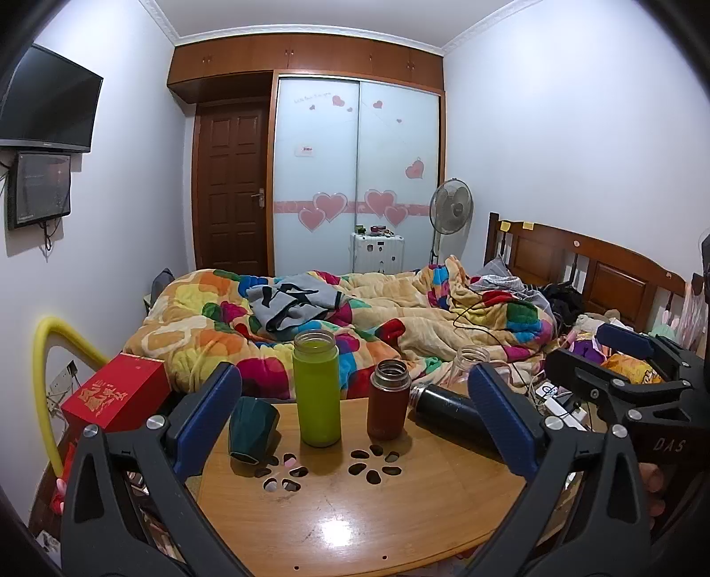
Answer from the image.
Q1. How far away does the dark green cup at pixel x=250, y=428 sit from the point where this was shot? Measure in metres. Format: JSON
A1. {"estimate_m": 0.322}

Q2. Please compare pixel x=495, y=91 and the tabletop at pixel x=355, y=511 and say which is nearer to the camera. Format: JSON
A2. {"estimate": "tabletop at pixel x=355, y=511"}

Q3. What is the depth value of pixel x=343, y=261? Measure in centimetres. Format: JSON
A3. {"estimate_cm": 241.1}

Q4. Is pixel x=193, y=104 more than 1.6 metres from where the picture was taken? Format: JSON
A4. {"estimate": true}

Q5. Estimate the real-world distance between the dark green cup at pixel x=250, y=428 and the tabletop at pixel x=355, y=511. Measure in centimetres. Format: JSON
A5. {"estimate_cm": 18.2}

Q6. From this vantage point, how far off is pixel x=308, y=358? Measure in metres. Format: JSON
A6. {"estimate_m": 0.329}

